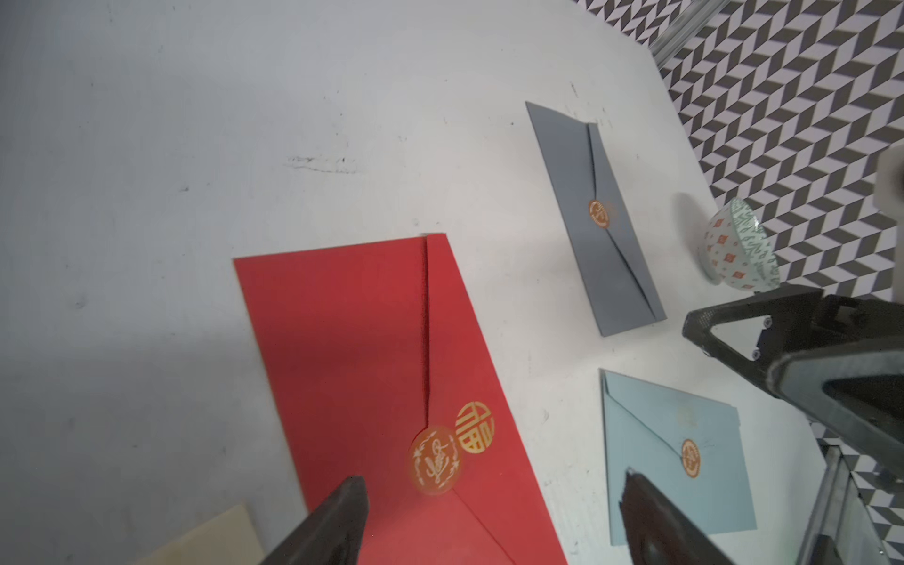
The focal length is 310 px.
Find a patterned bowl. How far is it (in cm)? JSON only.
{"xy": [736, 254], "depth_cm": 36.8}
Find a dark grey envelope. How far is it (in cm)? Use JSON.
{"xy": [626, 304], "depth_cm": 30.4}
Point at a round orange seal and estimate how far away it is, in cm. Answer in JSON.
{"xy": [434, 457], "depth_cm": 16.8}
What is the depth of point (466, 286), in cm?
21.3
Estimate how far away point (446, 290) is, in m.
0.203
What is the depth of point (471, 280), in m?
0.216
